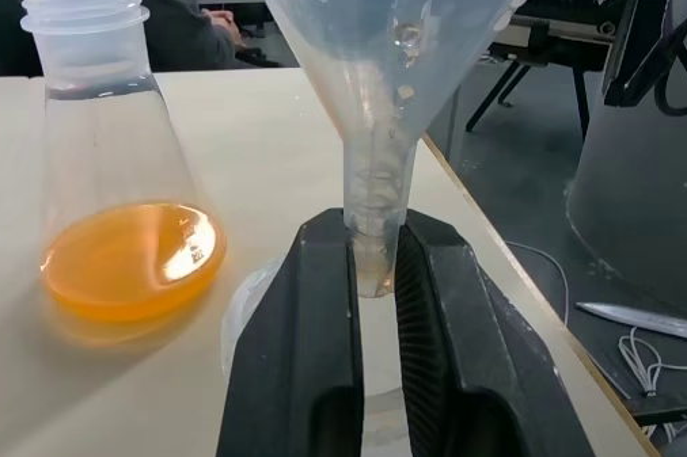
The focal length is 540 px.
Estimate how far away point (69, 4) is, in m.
0.198
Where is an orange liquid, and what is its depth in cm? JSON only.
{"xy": [137, 284], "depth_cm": 24.6}
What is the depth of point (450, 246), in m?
0.080
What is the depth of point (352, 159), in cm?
8.6
